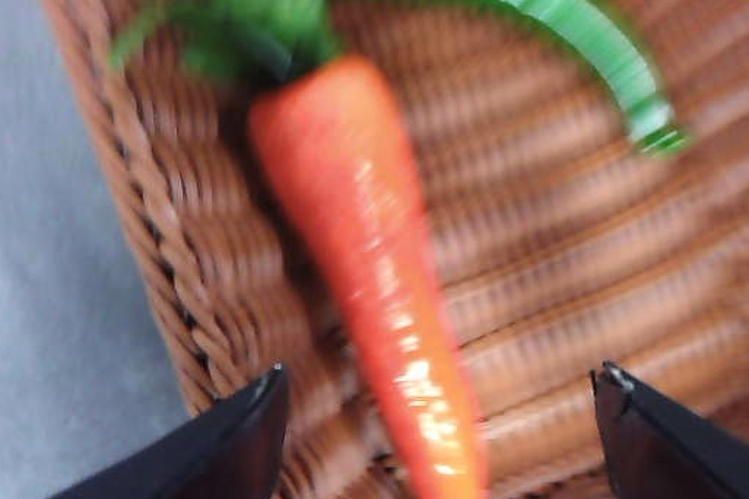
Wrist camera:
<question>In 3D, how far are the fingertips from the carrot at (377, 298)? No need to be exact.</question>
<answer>3 in</answer>
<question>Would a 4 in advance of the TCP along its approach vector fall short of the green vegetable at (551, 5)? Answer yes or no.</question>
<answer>Yes</answer>
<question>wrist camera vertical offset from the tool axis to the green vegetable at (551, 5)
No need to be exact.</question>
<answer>Up: 3 in</answer>
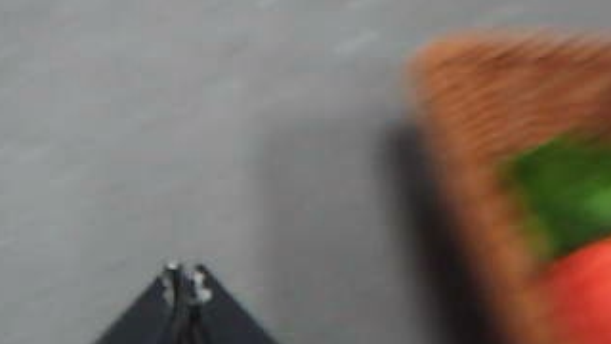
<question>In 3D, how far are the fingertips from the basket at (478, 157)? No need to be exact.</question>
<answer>8 in</answer>
